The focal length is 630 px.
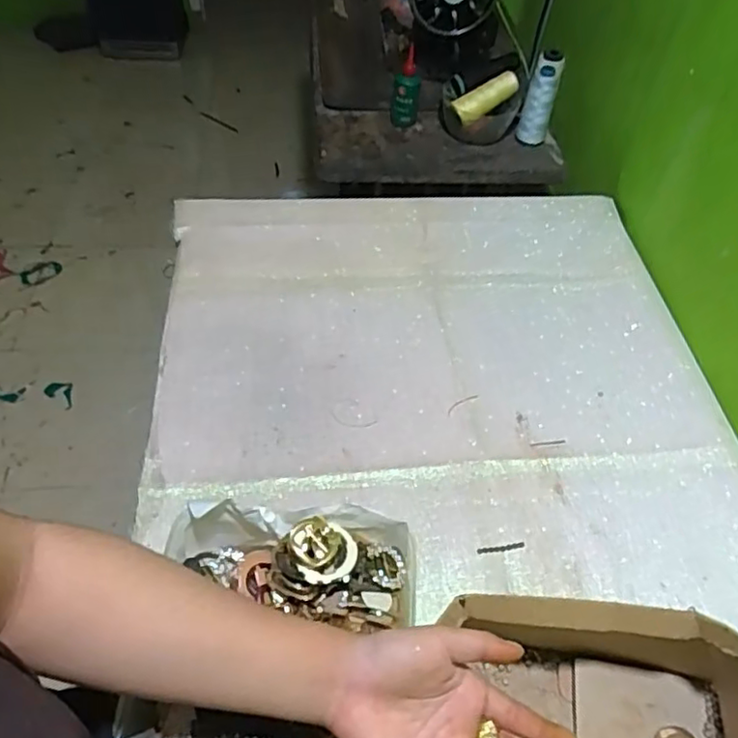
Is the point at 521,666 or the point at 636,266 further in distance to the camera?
the point at 636,266

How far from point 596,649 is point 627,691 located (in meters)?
0.034

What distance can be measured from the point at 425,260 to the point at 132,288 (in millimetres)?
1169

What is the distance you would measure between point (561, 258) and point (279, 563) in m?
0.535

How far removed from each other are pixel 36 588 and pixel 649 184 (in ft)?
2.573

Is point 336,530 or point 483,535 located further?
point 483,535

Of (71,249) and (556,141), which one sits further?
(71,249)

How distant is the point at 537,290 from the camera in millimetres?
770

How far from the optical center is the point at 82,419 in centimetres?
146.9

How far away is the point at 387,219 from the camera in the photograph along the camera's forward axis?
831 mm

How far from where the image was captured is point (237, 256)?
0.785 m

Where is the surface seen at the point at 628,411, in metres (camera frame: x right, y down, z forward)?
(0.273, 0.045, 0.659)

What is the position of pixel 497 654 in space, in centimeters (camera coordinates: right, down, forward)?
(7.9, 17.4, 38.2)

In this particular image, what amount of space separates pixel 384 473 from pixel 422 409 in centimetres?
8.8

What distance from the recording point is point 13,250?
1805 millimetres

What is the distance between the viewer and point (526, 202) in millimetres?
855

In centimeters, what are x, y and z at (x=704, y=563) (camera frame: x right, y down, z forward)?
(29.7, 17.2, 55.6)

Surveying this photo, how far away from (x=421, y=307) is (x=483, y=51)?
54.4 centimetres

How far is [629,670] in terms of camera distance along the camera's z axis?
0.468 m

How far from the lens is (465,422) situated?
650 millimetres

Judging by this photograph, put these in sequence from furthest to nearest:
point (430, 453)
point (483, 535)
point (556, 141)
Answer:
point (556, 141) > point (430, 453) > point (483, 535)

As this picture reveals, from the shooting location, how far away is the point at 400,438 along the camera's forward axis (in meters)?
0.633

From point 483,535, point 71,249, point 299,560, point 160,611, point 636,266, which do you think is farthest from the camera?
point 71,249
